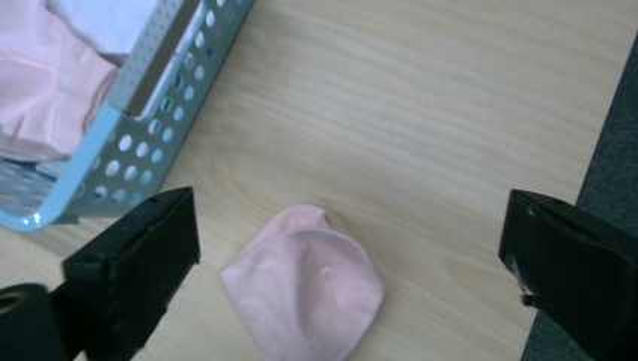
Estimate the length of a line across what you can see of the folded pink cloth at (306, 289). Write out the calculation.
Physical size ≈ 8.6 cm
Edge pixels: (256, 342), (354, 241)
Apparent size = √((354 − 256)² + (342 − 241)²) = 141 px
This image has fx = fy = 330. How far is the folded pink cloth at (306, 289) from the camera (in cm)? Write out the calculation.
Depth = focal length × physical size ÷ apparent size = 330 × 8.6 ÷ 141 = 20.1 cm
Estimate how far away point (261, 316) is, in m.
0.202
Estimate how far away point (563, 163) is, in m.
0.204
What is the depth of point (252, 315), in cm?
20.1
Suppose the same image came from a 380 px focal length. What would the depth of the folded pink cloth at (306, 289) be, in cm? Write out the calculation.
Depth = focal length × physical size ÷ apparent size = 380 × 8.6 ÷ 141 = 23.2 cm
